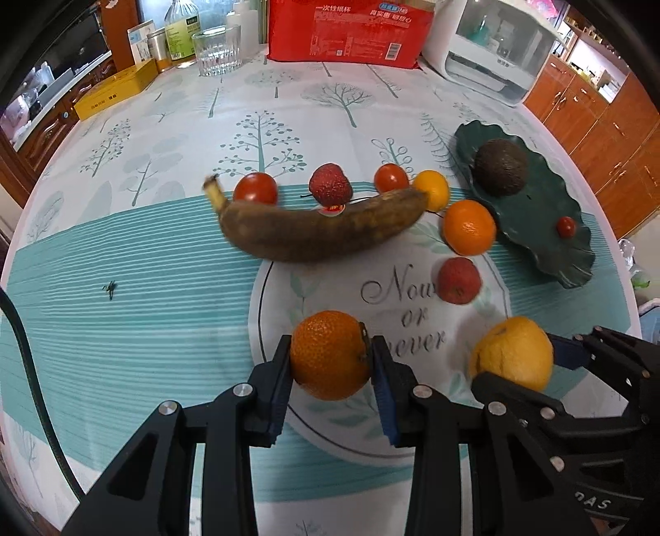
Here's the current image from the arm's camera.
Q1. Tell me if the smaller orange mandarin is wider than 5.5 centimetres.
A1. nope

Q2. How far away from the viewer does the smaller orange mandarin sit? Roughly is fine. Spell it out.
A2. nine centimetres

